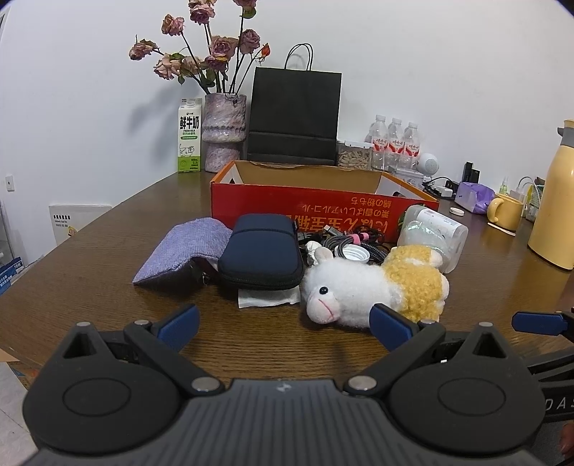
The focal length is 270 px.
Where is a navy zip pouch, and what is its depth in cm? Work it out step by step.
Position in the image: (262, 256)
Opposite edges: (223, 252), (299, 252)
Span in the image = 299 − 223 = 76 px
Actual span ≈ 6.9 cm
Depth = focal length × actual span / span in the image = 270 × 6.9 / 76 = 24.5 cm
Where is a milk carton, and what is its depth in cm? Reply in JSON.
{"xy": [190, 110], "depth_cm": 71.8}
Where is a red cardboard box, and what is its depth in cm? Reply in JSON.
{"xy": [318, 196], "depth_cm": 34.4}
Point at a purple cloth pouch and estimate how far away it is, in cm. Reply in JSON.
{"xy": [204, 238], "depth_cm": 24.5}
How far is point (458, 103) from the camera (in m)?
0.768
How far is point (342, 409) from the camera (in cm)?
5.0
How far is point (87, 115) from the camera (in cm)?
77.8
